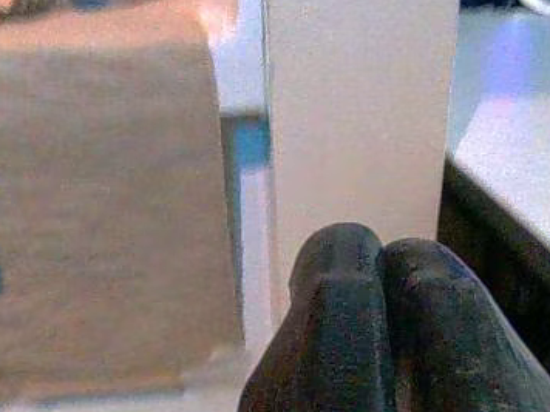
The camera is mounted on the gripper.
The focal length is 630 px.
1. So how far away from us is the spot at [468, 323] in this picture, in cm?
Approximately 6.7 cm.
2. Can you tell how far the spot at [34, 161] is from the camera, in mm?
Maybe 305 mm.
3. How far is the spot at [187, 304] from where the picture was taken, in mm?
Looks like 355 mm.
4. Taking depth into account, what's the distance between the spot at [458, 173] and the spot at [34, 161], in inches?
About 8.7 in.
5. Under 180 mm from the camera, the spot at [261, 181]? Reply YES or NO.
NO
